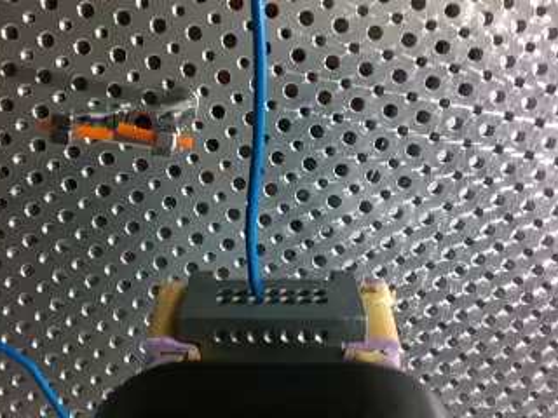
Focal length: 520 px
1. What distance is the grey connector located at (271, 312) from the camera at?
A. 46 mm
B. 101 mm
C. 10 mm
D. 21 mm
B
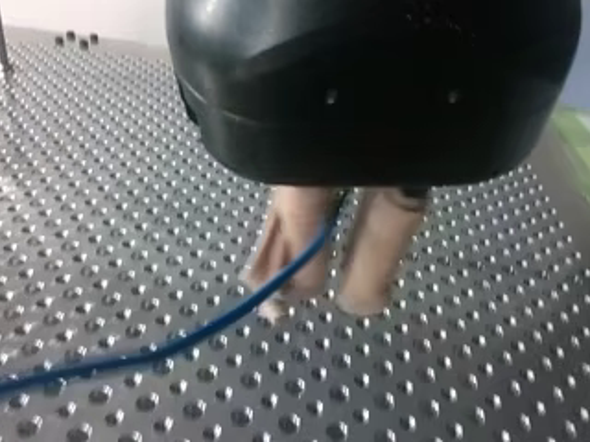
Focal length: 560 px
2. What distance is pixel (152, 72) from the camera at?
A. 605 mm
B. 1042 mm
A
